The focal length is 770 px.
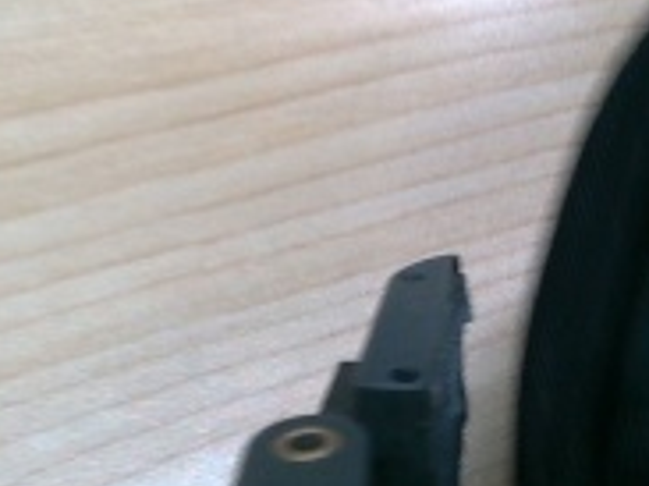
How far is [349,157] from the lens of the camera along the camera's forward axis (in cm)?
15.9

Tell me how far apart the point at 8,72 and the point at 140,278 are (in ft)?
0.175

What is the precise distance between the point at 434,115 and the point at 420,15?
2.9 cm

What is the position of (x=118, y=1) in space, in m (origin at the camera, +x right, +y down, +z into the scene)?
(-0.042, -0.051, 0.178)

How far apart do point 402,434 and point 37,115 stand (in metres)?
0.116

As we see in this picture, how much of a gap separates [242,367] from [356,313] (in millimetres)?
22

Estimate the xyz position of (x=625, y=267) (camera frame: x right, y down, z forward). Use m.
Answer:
(0.039, 0.003, 0.095)

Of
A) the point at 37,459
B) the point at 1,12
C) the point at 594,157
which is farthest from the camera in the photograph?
the point at 1,12

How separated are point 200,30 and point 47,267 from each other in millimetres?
62

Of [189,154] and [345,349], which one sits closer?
[345,349]

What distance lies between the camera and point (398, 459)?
73 millimetres

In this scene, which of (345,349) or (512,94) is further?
(512,94)

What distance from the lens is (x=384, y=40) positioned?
17.6 centimetres

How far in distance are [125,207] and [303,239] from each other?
0.032 metres

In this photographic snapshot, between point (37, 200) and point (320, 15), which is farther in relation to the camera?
point (320, 15)

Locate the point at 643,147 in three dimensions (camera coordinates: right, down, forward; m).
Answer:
(0.041, -0.013, 0.094)

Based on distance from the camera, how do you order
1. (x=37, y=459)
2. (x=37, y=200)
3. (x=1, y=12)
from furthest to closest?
1. (x=1, y=12)
2. (x=37, y=200)
3. (x=37, y=459)

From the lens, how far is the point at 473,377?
0.136 m

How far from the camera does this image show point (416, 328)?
0.085 meters

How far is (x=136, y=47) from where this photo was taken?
0.172 meters

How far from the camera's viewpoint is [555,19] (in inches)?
7.15

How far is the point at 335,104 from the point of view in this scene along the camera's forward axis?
0.166m

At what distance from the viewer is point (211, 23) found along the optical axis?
176 mm
